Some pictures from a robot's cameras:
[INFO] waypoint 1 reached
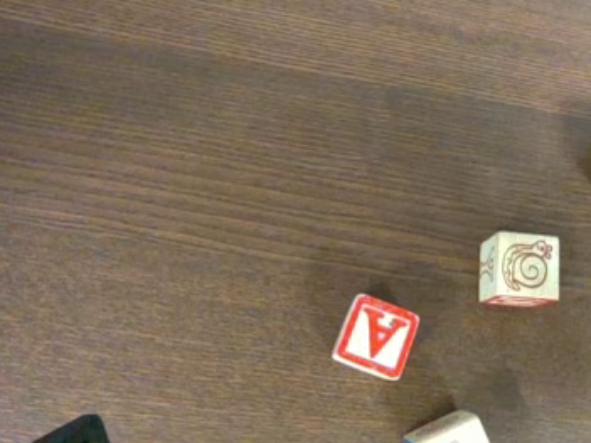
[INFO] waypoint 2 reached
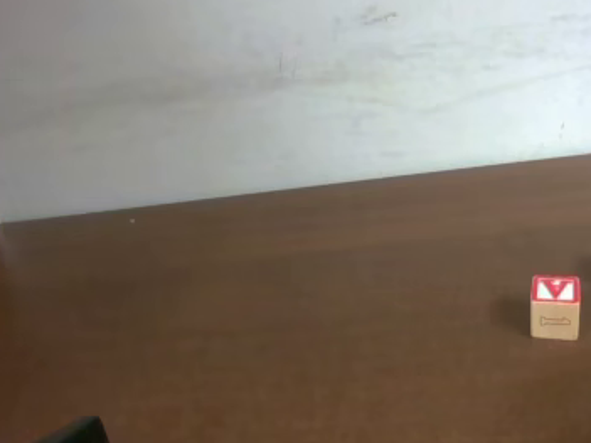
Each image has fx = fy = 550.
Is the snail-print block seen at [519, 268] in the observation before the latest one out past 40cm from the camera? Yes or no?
no

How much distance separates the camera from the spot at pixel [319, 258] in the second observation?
50.0cm

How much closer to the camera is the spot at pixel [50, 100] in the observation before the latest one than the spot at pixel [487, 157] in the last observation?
29.6cm

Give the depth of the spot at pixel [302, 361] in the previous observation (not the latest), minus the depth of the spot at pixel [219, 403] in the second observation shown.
-9.7cm

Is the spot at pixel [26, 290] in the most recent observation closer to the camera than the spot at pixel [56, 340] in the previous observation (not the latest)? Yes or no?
no

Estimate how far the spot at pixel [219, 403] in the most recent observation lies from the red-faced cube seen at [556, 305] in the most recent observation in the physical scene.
22.6cm

